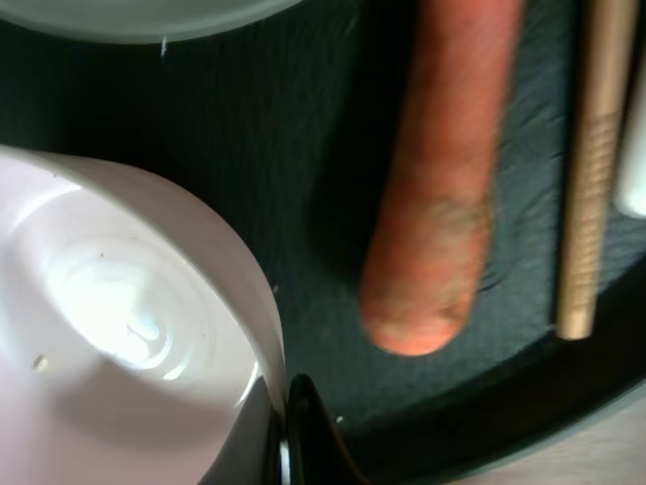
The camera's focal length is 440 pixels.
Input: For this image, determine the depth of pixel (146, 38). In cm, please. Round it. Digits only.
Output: 12
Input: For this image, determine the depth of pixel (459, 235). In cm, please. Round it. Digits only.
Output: 11
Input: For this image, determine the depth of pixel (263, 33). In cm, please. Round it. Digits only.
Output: 12
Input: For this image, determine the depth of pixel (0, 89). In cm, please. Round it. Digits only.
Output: 12
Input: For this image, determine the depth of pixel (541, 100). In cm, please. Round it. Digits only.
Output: 13
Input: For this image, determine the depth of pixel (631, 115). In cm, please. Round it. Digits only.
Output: 12
